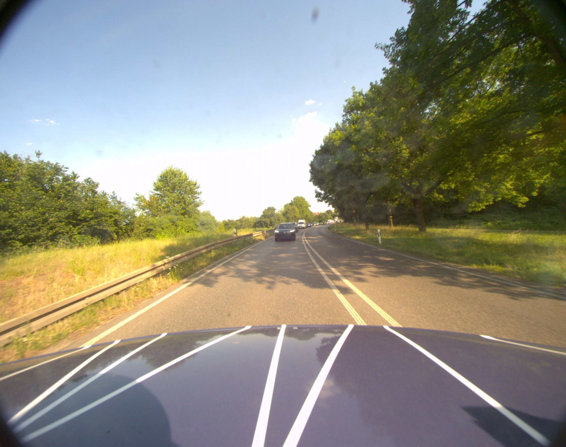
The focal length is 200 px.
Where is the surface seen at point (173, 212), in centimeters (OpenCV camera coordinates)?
(-1341, -162, 2403)

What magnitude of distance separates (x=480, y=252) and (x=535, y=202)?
2977 cm

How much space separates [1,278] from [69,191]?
12215mm

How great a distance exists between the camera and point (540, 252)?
829cm

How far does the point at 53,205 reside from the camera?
39.6 feet

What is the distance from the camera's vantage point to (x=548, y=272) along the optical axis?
5592 mm

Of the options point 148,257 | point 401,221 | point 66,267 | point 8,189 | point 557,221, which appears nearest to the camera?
point 66,267

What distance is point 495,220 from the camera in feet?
81.5

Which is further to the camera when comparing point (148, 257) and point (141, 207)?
point (141, 207)

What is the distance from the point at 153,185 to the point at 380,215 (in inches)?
1848

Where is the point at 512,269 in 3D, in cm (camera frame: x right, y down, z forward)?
(703, 135, 613)

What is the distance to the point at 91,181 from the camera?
48.2ft

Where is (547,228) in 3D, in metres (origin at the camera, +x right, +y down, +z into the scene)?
(25.37, 0.26, 19.18)

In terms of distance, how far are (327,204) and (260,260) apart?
48.2 metres

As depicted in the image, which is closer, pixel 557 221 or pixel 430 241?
pixel 430 241

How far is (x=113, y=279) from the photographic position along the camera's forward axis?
5508 mm

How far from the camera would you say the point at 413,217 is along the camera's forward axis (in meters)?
39.4

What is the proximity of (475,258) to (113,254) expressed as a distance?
1437 cm

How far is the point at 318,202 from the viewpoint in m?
29.6

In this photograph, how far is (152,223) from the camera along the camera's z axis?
20.4 metres

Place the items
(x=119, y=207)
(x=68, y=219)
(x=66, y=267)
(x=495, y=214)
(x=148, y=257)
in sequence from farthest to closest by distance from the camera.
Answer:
(x=495, y=214) → (x=119, y=207) → (x=68, y=219) → (x=148, y=257) → (x=66, y=267)

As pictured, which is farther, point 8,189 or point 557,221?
point 557,221

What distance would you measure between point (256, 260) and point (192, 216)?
1905 centimetres
